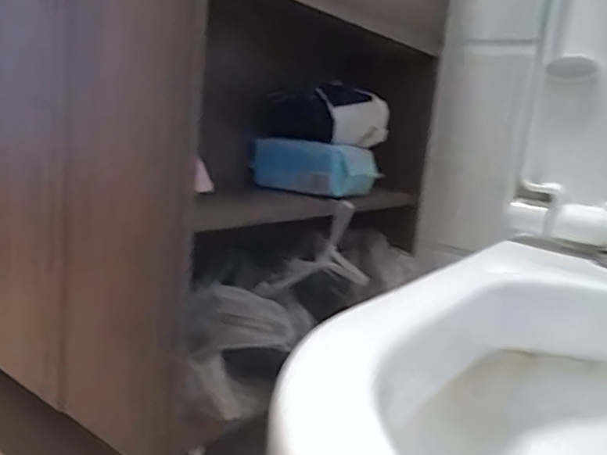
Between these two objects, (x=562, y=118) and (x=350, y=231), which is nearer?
(x=562, y=118)

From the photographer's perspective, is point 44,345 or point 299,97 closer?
point 44,345

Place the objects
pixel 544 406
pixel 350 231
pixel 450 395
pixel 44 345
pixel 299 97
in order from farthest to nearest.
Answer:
pixel 350 231 > pixel 299 97 > pixel 44 345 > pixel 450 395 > pixel 544 406

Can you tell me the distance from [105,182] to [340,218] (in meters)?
0.286

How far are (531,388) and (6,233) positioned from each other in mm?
554

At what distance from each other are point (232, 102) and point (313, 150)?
0.141m

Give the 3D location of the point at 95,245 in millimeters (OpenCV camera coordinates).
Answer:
(-200, 18, 519)

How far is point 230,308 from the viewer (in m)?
0.575

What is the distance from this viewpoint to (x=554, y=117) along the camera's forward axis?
524mm

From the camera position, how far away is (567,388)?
1.351ft

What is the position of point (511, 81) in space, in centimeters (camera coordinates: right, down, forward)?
(21.6, -15.2, 56.1)

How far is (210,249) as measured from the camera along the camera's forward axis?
68.0 centimetres

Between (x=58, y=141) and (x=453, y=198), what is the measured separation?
20.86 inches

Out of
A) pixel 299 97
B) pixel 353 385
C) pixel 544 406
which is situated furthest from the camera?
pixel 299 97

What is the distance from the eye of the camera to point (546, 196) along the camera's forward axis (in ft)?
1.590

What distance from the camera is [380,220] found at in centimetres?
82.7

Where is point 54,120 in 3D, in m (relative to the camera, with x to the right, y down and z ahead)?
(-0.243, -0.104, 0.528)

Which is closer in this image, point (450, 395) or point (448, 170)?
point (450, 395)

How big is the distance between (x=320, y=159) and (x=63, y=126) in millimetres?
295

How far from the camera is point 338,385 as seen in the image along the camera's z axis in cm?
52.8

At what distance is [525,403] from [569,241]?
0.493 feet

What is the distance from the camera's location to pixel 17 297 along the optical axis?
1.993ft

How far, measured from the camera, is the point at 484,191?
72.6cm
